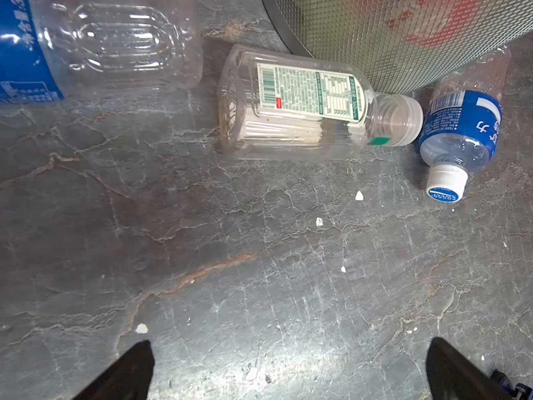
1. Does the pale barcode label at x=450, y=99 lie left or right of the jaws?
Right, judging by the image.
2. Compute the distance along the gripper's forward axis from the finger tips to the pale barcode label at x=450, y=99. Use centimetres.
Approx. 20.4cm.
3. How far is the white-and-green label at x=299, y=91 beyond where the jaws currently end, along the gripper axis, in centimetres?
Around 11.9cm forward.
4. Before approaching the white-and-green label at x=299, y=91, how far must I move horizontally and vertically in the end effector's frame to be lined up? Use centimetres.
It's 0.8cm right and 6.5cm up.
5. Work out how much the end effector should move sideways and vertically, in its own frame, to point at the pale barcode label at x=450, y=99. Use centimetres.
You'd move 15.2cm right and 4.8cm up.
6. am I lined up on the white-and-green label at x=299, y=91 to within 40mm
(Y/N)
N
